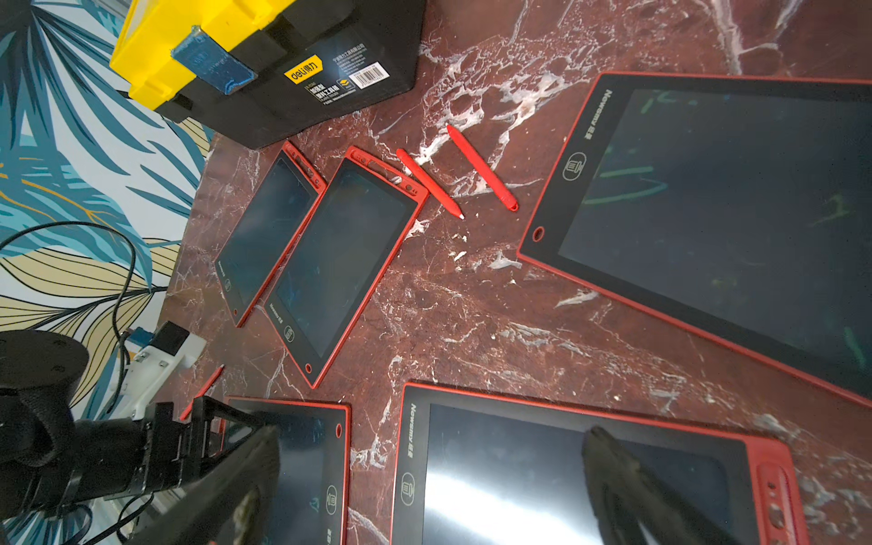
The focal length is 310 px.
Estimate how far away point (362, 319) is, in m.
0.304
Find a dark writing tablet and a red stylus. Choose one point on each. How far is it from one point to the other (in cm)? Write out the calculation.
Dark writing tablet: pixel (277, 214), depth: about 42.4 cm
Red stylus: pixel (468, 150), depth: about 27.8 cm
Difference across the image: about 24.7 cm
Depth difference = 42.4 - 27.8 = 14.6 cm
Distance = sqrt(difference across the image^2 + depth difference^2) = sqrt(24.7^2 + 14.6^2) = 28.7 cm
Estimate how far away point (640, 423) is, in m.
0.173
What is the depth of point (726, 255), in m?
0.170
